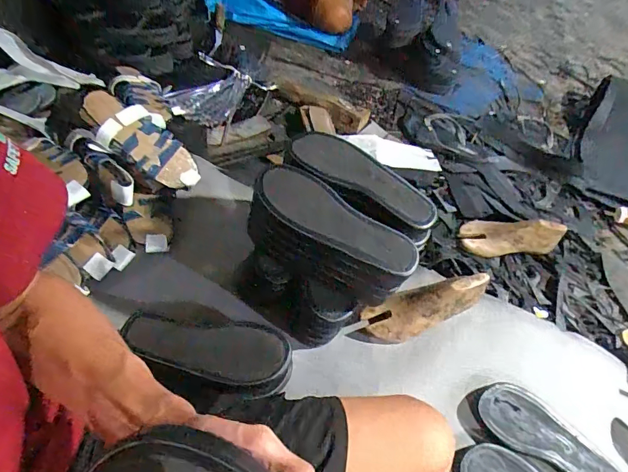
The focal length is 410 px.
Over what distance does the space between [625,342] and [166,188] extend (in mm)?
916

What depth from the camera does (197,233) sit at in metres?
0.755

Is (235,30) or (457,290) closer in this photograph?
(457,290)

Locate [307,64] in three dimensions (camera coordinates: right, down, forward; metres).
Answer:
(-0.021, -0.519, 1.248)

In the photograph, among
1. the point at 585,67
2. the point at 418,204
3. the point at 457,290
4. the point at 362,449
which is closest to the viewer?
the point at 362,449

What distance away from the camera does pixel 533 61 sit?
141.9 cm

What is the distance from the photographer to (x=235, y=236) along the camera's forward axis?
0.756 m

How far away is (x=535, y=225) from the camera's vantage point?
2.694ft

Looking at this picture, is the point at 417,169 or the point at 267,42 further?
the point at 267,42

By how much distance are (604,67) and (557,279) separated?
43.09 inches

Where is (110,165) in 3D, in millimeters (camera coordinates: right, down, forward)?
(-342, -119, 688)

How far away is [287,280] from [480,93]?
3.529 ft

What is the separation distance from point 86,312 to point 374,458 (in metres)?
0.329

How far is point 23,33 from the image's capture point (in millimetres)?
966

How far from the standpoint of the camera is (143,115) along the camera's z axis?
730 millimetres

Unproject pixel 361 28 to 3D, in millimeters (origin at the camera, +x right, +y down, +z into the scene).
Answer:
(146, -638, 1264)

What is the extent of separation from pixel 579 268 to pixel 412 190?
0.536 metres

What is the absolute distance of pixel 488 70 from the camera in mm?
1331

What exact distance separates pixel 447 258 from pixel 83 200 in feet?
2.182

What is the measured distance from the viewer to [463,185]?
3.346 ft

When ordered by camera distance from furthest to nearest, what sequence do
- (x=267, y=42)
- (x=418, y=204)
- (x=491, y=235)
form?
(x=267, y=42), (x=491, y=235), (x=418, y=204)

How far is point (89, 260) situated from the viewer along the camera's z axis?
26.48 inches

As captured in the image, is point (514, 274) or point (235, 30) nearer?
point (514, 274)
